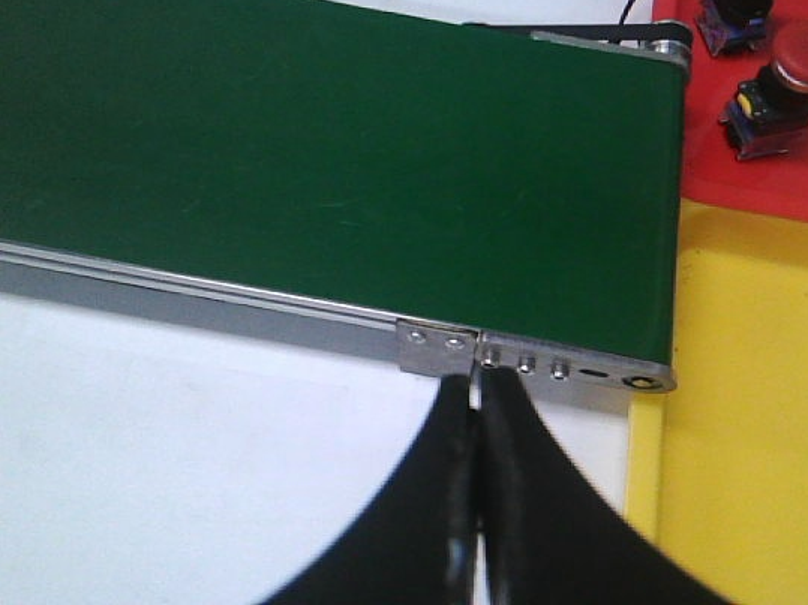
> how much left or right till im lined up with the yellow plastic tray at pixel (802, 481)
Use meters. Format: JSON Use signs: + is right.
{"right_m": 0.15}
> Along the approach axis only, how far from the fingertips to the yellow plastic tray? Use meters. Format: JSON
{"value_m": 0.18}
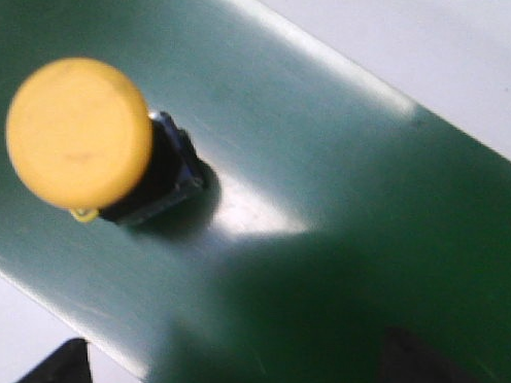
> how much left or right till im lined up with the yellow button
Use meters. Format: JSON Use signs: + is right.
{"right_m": -0.03}
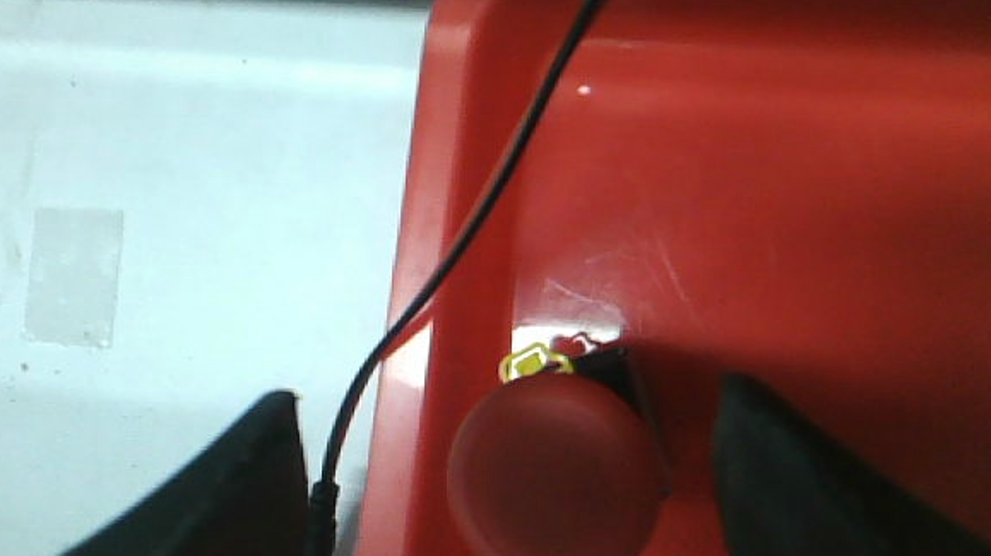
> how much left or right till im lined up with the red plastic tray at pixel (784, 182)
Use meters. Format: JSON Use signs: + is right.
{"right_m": 0.07}
